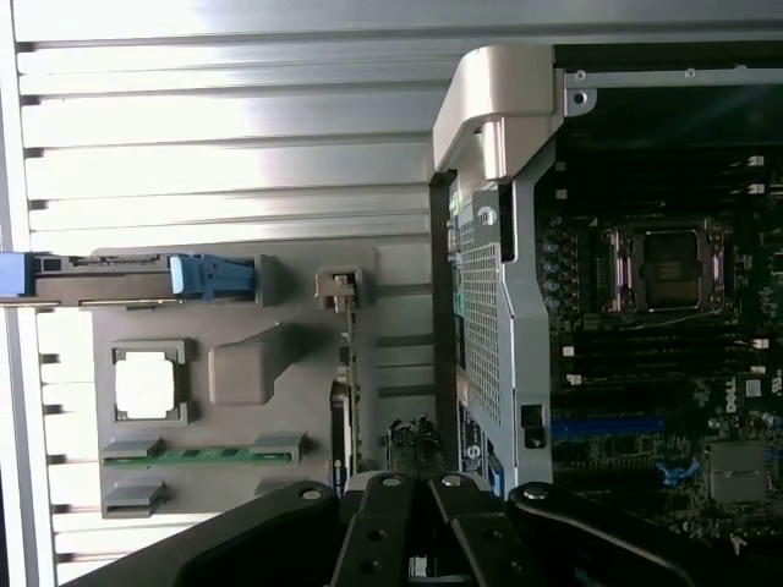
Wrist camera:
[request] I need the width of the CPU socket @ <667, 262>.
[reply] ~0.086 m.
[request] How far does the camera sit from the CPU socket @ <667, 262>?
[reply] ~0.362 m.
